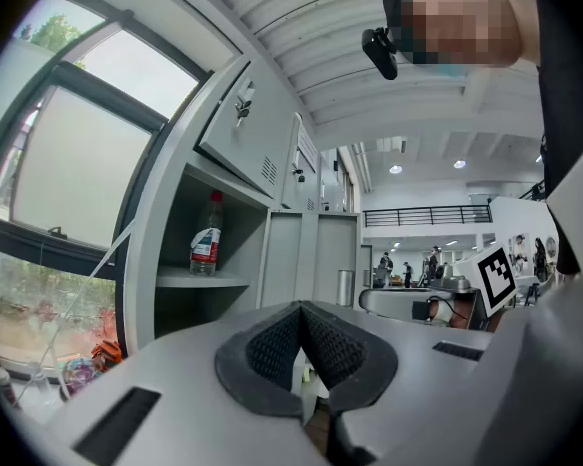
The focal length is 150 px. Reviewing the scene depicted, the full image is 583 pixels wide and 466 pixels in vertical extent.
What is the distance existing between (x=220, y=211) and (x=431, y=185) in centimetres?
690.4

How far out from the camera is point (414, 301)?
12.6 cm

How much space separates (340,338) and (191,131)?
36.5cm

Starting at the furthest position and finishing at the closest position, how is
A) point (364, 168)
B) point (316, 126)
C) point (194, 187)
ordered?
point (364, 168), point (316, 126), point (194, 187)

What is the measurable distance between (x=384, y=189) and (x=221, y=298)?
638.7 cm

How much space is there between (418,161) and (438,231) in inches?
106.59

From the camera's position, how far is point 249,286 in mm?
429

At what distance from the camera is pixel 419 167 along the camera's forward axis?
12.931ft

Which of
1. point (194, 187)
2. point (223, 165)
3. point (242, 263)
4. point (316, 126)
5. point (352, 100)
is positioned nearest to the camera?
point (223, 165)

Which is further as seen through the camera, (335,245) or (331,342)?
(335,245)

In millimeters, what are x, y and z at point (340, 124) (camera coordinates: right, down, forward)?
(577, -1304, 1523)

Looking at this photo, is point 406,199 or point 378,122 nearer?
point 378,122

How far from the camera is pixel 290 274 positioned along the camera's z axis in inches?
15.21

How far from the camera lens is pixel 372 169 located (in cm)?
472.8

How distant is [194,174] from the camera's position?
0.855 ft

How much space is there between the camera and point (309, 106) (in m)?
1.450

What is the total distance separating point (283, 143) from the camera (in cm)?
48.4

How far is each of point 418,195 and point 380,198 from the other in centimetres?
147.8

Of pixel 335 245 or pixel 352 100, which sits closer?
pixel 335 245

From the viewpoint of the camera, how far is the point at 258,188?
0.385m

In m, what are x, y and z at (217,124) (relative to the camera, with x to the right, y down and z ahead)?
(-0.144, -0.208, 0.238)

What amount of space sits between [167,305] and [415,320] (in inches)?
28.81

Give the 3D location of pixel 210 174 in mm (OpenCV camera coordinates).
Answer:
(-164, -118, 275)
